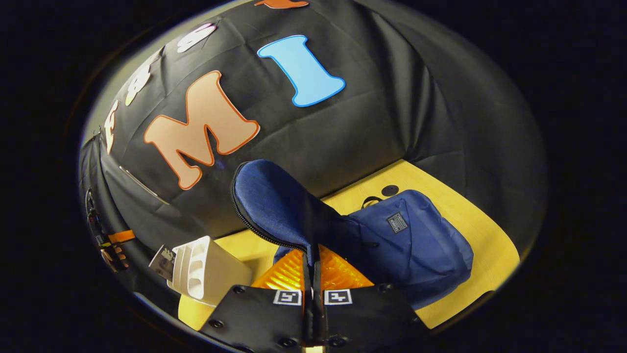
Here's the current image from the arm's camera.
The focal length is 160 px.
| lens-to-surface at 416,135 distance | 48 cm |
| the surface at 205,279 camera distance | 22 cm |
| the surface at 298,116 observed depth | 42 cm |
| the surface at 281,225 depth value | 12 cm |
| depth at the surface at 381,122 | 46 cm |
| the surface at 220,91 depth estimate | 33 cm |
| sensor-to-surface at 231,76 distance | 32 cm |
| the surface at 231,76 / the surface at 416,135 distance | 68 cm |
